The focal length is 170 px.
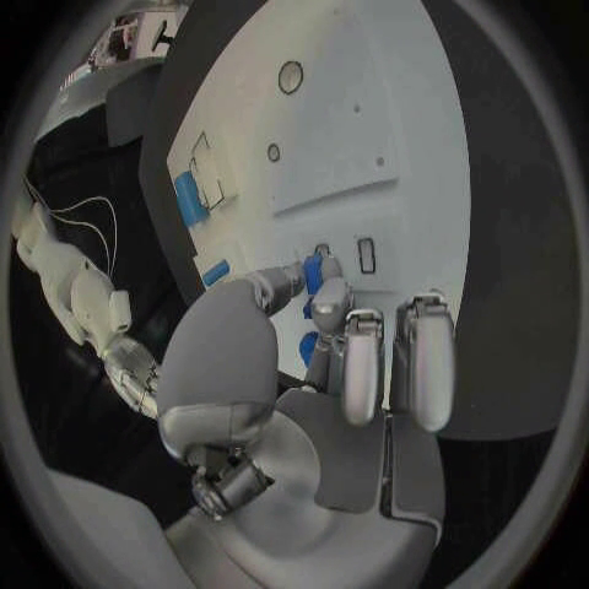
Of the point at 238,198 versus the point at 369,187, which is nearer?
the point at 369,187

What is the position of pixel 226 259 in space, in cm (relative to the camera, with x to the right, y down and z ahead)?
(-10.5, -4.2, 23.4)

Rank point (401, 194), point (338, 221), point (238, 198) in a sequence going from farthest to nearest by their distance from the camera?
point (238, 198) → point (338, 221) → point (401, 194)

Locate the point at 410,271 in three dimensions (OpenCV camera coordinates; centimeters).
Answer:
(8.5, -1.4, 10.8)

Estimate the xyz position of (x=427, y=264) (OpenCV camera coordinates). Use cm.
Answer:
(9.4, -1.8, 9.9)

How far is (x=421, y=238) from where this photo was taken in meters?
0.094

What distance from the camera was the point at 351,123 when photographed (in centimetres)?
8.3

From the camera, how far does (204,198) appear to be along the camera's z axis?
0.182 m

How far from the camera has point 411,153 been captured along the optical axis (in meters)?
0.075

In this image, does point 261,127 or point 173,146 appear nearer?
point 261,127

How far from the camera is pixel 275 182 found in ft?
0.436

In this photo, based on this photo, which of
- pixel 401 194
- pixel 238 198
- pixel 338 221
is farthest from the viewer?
pixel 238 198

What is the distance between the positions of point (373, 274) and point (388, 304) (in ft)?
0.090

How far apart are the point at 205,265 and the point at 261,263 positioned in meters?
0.154

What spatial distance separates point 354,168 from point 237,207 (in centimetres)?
13.4

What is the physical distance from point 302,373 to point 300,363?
22 mm

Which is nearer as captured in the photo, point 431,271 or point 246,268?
point 431,271

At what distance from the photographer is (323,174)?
10.9cm

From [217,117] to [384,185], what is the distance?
6.93 inches

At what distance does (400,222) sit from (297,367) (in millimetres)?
237

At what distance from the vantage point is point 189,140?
16.5 centimetres

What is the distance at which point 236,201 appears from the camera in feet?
0.568

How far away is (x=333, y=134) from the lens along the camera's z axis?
92mm
